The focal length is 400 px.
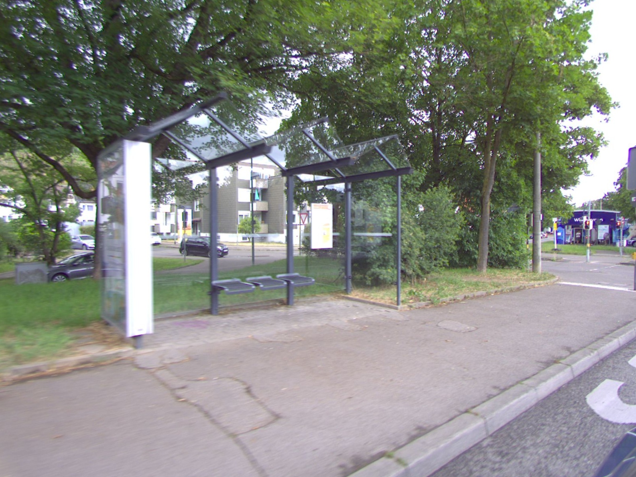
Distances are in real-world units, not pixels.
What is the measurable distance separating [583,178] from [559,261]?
10.3 metres

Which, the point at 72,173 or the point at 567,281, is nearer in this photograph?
the point at 567,281

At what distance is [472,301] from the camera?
7.97 metres

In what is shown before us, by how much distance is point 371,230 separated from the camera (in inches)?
340

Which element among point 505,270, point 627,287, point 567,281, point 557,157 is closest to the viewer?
point 627,287

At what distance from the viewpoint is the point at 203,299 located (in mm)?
7022

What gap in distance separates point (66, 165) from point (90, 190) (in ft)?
40.2

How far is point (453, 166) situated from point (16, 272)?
1587cm

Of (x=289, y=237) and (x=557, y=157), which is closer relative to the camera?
(x=289, y=237)

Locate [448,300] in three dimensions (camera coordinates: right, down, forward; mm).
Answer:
(2608, 1194, 7930)

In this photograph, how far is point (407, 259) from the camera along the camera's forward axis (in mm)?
9420

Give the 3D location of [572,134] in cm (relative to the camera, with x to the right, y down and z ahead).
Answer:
(997, -393, 1550)

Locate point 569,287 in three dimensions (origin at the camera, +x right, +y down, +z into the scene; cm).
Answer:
(660, 124, 1042)

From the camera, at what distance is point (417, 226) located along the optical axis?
347 inches

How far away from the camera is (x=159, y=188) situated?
19.4 m

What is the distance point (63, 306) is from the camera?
629 cm

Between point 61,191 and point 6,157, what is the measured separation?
3.97 metres

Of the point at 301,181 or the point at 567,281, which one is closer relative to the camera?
the point at 567,281

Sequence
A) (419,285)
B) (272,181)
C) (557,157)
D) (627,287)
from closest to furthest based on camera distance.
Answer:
(419,285), (627,287), (557,157), (272,181)

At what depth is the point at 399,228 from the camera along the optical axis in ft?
23.6

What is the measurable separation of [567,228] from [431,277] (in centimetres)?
4921

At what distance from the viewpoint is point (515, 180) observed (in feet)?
51.2

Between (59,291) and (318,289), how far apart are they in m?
5.26
